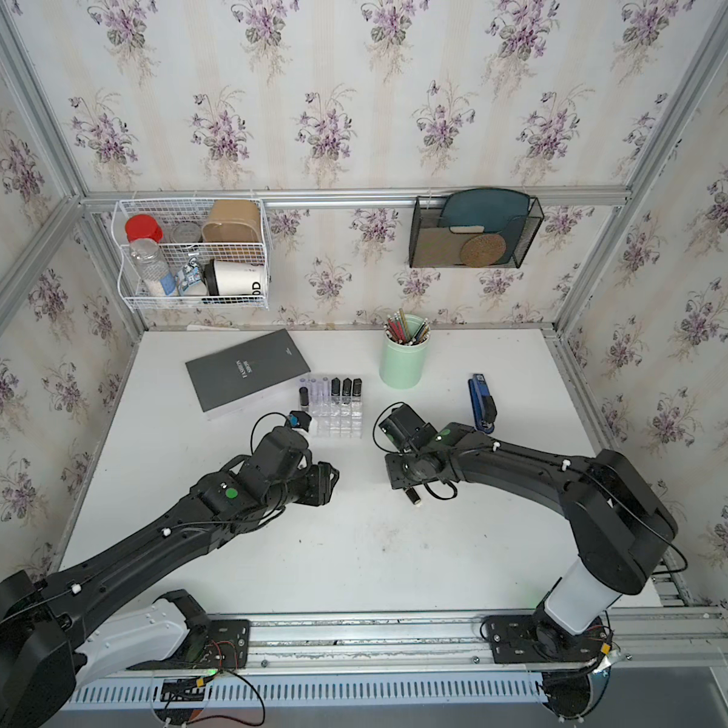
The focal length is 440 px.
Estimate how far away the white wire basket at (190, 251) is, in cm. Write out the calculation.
True size ≈ 22.5 cm
Endpoints: (189, 198), (191, 304)
Size in pixels = √((191 - 189)² + (304 - 198)²) = 106 px
Distance = focal length · true size / size in pixels = 440 · 22.5 / 106 = 93.4 cm
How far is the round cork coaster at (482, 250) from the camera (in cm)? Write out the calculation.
True size ≈ 9.6 cm
Endpoints: (460, 256), (504, 244)
Size in pixels = √((504 - 460)² + (256 - 244)²) = 46 px
Distance = focal length · true size / size in pixels = 440 · 9.6 / 46 = 91.8 cm
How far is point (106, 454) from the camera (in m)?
0.99
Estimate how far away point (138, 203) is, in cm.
93.7
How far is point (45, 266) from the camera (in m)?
0.82
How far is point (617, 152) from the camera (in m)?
0.92
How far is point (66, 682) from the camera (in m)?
0.42
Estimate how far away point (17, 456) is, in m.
0.80
